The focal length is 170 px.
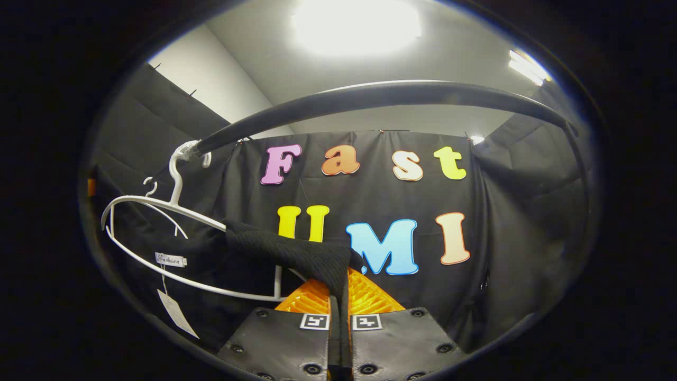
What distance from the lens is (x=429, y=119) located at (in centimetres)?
207.5

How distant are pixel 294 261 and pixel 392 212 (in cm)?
74.6

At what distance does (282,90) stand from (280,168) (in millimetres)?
1640

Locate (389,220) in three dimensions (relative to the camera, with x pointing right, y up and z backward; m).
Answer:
(0.241, -0.143, -0.788)

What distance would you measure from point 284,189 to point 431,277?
96.4cm

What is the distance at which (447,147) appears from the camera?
0.916 meters

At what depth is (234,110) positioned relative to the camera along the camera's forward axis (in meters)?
1.589

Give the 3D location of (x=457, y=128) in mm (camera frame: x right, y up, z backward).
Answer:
(1920, 1213, -2070)

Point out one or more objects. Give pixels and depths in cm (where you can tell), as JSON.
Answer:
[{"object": "white hanger", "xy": [175, 205]}, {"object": "black rail", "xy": [370, 98], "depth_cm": 8.1}]

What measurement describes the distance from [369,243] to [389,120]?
222.5 centimetres

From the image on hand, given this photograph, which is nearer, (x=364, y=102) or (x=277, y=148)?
(x=364, y=102)

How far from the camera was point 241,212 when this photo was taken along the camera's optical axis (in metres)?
0.954

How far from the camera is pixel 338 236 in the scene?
0.802 meters

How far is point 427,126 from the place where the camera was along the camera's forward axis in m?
2.206

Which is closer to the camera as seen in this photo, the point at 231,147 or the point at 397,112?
the point at 231,147

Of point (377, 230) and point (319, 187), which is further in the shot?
point (319, 187)

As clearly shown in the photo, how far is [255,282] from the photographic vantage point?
139mm

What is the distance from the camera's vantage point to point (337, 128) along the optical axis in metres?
2.550
